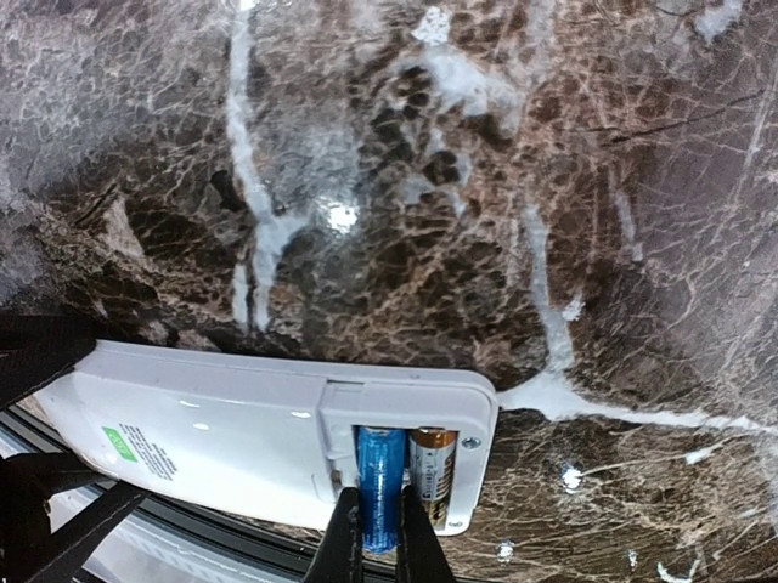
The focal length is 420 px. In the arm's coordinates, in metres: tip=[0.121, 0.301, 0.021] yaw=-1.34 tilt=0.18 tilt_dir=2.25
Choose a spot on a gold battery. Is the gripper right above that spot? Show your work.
Gold battery: pixel (433, 446)
Going straight down, the gripper lands at: (379, 503)
Error right in the picture ≈ 0.011 m
Error up in the picture ≈ 0.025 m
Picture right, in the arm's axes = (cos(yaw), sin(yaw)) = (cos(-1.34), sin(-1.34)) = (0.229, -0.973)
Picture up, in the arm's axes = (-sin(yaw), cos(yaw)) = (0.973, 0.229)
Move = error right * picture right + error up * picture up = 0.011 * (0.229, -0.973) + 0.025 * (0.973, 0.229) = (0.027, -0.005) m
Target = tip + move = (0.121, 0.301) + (0.027, -0.005) = (0.148, 0.296) m
Distance to move = sqrt(0.027^2 + (-0.005)^2) = 0.027 m
Lined up (within 0.02 m)? 0.027 >= 0.02, so no
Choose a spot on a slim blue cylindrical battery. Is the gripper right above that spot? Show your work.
Slim blue cylindrical battery: pixel (382, 446)
Going straight down, the gripper lands at: (379, 503)
Error right in the picture ≈ 0.001 m
Error up in the picture ≈ 0.025 m
Picture right, in the arm's axes = (cos(yaw), sin(yaw)) = (cos(-1.34), sin(-1.34)) = (0.229, -0.973)
Picture up, in the arm's axes = (-sin(yaw), cos(yaw)) = (0.973, 0.229)
Move = error right * picture right + error up * picture up = 0.001 * (0.229, -0.973) + 0.025 * (0.973, 0.229) = (0.025, 0.005) m
Target = tip + move = (0.121, 0.301) + (0.025, 0.005) = (0.146, 0.306) m
Distance to move = sqrt(0.025^2 + 0.005^2) = 0.025 m
Lined up (within 0.02 m)? 0.025 >= 0.02, so no
